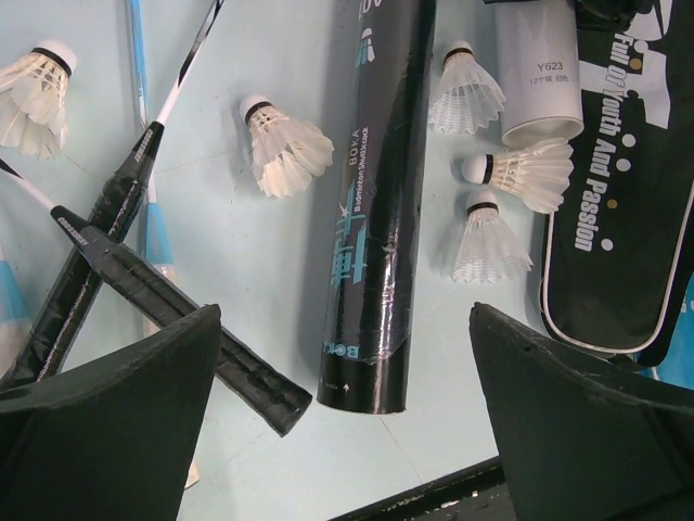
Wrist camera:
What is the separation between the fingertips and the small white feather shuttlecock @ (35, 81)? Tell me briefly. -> Approximately 29.0 centimetres.
